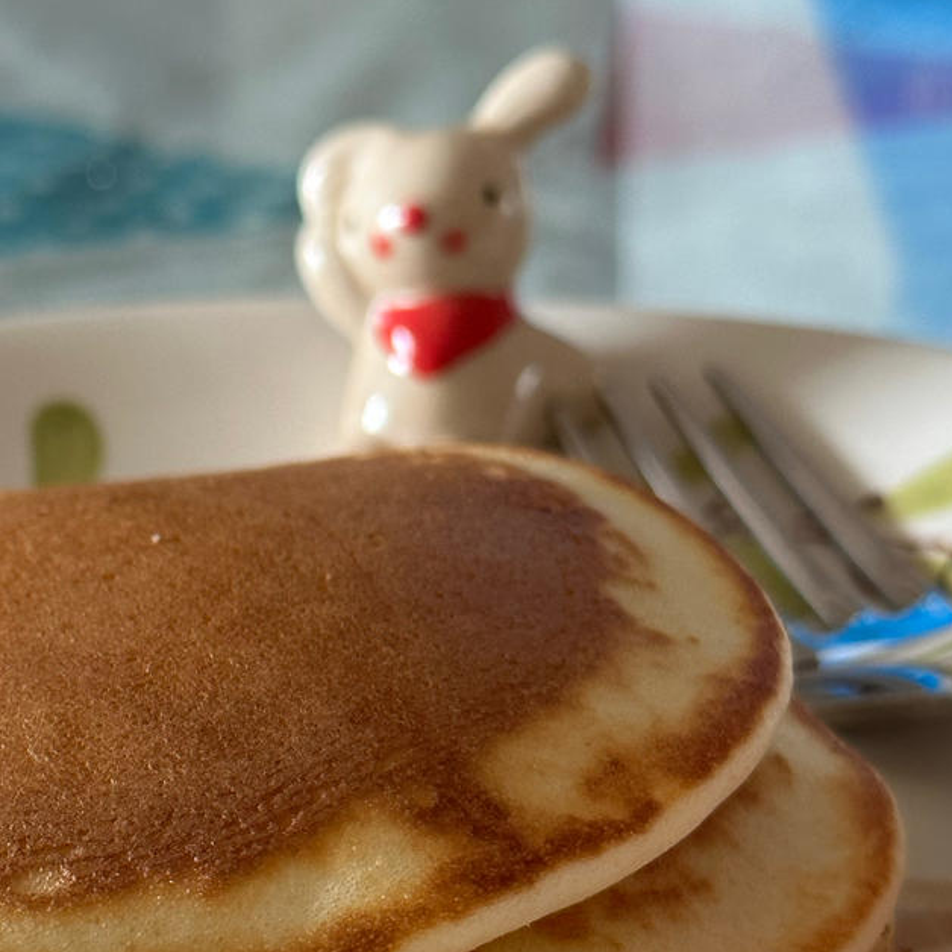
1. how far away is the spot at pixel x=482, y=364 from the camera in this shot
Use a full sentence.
Seen from the camera, the spot at pixel x=482, y=364 lies at a depth of 0.368 m.
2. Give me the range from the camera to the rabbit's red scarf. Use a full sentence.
Along the camera's viewing axis, the rabbit's red scarf is 0.366 m out.
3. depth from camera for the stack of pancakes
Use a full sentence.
The range from the camera to the stack of pancakes is 0.265 m.
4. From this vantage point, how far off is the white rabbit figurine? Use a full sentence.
In camera coordinates, the white rabbit figurine has a depth of 0.371 m.
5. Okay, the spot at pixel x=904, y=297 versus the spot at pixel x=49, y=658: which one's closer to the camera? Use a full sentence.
Of the spot at pixel x=904, y=297 and the spot at pixel x=49, y=658, the shallower in depth is the spot at pixel x=49, y=658.
